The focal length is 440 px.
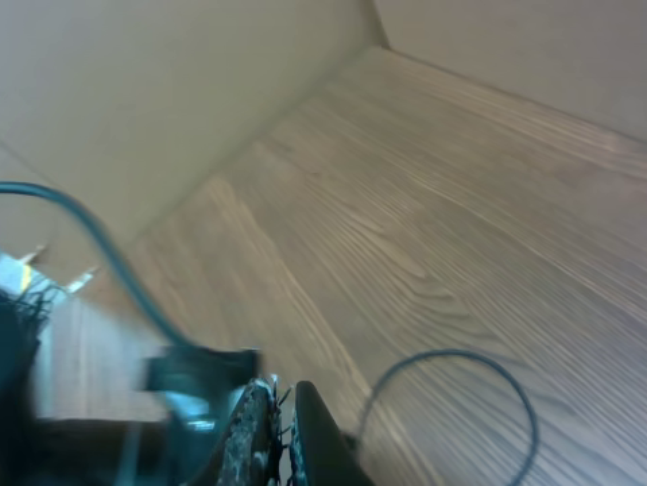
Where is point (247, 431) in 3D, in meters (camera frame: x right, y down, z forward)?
(-0.012, 0.030, 0.068)

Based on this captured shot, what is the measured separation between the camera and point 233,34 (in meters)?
0.724

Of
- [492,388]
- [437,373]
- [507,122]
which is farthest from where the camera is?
[507,122]

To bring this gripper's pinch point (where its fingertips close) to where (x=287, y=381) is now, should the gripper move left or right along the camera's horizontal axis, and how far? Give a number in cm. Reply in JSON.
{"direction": "left", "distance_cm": 3.4}

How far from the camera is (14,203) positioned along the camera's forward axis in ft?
2.322

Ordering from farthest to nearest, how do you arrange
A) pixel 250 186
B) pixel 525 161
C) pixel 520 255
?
pixel 250 186 > pixel 525 161 > pixel 520 255

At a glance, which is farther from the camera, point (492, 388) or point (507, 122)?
point (507, 122)

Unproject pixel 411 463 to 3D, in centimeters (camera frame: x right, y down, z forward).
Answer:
(7.7, 19.4, 39.1)

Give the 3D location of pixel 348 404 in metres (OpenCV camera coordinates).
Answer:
(0.025, 0.164, 0.448)

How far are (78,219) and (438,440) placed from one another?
698 mm

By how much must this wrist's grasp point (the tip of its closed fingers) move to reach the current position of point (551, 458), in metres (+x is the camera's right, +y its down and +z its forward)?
(0.185, 0.133, 0.258)

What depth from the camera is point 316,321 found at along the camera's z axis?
0.525 metres

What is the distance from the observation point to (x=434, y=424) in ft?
1.318

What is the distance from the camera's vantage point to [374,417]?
428 millimetres

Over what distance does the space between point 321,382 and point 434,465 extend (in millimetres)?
140

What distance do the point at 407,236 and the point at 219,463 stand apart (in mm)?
495

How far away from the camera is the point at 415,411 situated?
0.416 m

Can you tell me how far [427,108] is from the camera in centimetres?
66.4

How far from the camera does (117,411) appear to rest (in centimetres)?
58.1

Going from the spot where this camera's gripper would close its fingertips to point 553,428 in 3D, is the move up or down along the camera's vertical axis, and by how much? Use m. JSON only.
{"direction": "down", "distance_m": 0.115}

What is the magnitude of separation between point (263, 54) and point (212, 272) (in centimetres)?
39.9

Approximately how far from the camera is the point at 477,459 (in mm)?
372

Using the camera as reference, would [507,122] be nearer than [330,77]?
Yes

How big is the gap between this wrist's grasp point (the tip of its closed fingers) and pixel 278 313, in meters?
0.468

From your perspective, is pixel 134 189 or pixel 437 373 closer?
pixel 437 373

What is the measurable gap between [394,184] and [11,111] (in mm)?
579

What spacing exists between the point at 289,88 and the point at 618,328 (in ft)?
2.134
